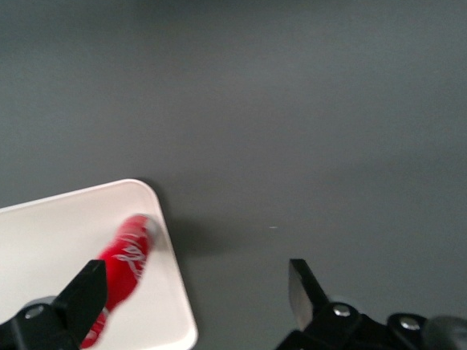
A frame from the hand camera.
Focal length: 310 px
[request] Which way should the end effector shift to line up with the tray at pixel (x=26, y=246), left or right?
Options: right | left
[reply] left
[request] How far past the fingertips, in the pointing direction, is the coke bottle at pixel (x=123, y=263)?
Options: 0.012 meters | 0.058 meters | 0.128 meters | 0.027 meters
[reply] 0.128 meters
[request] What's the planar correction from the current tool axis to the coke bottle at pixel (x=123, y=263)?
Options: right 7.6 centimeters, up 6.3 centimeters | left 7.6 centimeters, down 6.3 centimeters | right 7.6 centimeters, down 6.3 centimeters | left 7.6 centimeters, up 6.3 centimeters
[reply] left 7.6 centimeters, down 6.3 centimeters
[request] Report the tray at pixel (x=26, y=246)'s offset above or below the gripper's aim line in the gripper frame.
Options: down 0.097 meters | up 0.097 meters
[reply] down 0.097 meters
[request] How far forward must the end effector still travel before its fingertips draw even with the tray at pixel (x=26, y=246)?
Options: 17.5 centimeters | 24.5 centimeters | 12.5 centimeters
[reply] 24.5 centimeters
